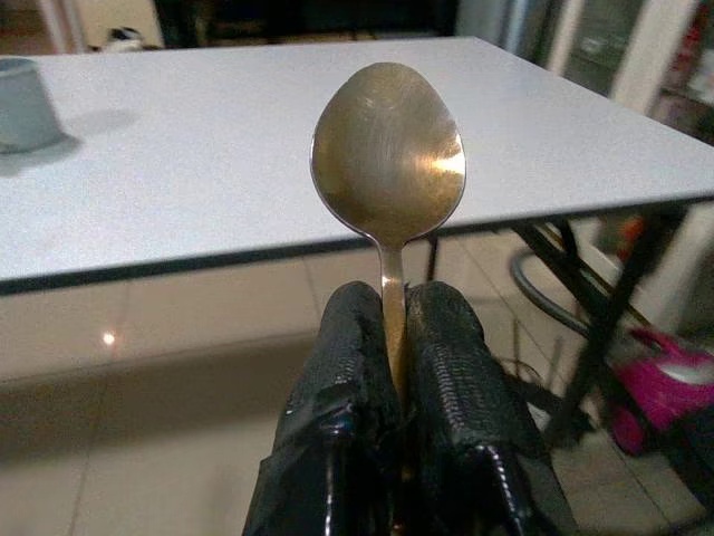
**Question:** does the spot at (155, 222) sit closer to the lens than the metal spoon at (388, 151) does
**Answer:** no

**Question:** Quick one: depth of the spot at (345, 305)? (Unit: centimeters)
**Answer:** The depth is 8.7 centimeters.

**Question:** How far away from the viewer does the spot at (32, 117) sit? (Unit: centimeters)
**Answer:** 46.3 centimeters from the camera.

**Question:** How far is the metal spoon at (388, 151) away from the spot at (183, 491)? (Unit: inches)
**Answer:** 37.6 inches

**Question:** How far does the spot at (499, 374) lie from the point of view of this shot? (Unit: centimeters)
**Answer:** That's 6.7 centimeters.

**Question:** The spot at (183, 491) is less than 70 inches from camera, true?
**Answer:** yes

